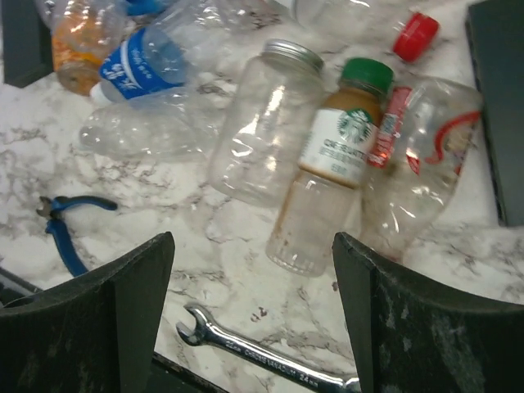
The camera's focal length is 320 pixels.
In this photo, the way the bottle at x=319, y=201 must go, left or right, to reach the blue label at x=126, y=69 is left.
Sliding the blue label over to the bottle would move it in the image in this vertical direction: down.
